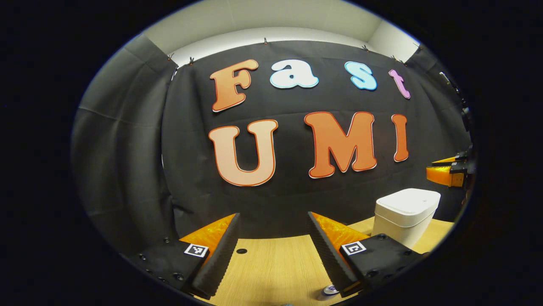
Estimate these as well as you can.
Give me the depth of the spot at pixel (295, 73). Depth: 50.8 cm.
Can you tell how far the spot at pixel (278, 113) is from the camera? The camera is 50.2 cm from the spot at pixel (278, 113).
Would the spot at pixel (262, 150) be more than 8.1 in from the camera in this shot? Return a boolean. True
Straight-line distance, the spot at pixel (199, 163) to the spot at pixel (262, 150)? Roughly 27.9 cm.
